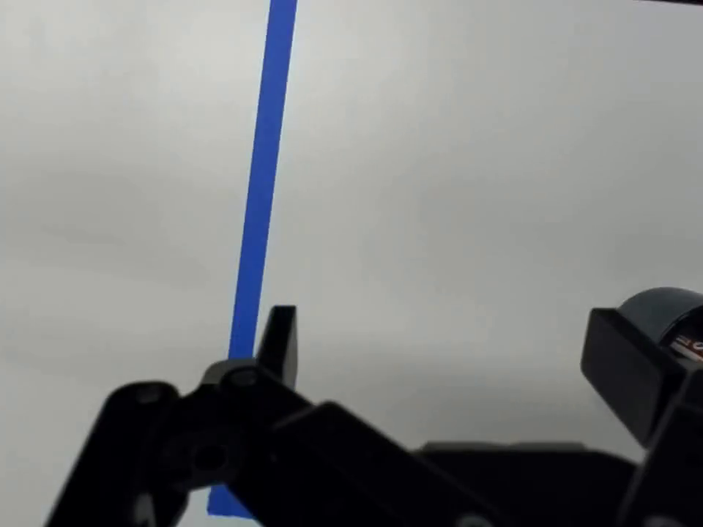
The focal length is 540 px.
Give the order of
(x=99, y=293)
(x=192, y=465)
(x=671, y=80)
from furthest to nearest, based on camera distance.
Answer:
(x=99, y=293) → (x=671, y=80) → (x=192, y=465)

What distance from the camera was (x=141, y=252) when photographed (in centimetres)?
47.7

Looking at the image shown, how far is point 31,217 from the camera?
1.579 feet

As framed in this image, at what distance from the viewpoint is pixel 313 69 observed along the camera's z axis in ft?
1.486

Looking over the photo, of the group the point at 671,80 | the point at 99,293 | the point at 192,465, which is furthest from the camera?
the point at 99,293

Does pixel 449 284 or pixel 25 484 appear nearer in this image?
pixel 449 284

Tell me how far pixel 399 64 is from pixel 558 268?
0.219 m

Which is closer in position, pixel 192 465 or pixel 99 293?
pixel 192 465

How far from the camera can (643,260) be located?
459 mm

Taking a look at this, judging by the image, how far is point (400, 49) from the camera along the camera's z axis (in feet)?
1.459

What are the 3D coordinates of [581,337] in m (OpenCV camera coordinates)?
(0.200, 0.065, 0.474)

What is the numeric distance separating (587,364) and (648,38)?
1.234 ft

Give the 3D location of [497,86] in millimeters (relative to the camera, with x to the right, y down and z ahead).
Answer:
(119, -145, 444)

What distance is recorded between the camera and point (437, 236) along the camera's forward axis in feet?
1.538

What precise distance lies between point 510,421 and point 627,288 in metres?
0.155

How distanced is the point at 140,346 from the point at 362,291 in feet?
0.690

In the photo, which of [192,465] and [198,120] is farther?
[198,120]

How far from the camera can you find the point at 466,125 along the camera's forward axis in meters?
0.451

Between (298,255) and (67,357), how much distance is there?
9.48 inches

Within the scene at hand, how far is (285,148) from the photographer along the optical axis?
46.5 centimetres

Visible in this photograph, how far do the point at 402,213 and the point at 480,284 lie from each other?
93mm

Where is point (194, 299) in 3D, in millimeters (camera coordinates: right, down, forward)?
(-142, 33, 481)

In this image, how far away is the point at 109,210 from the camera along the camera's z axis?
0.474m
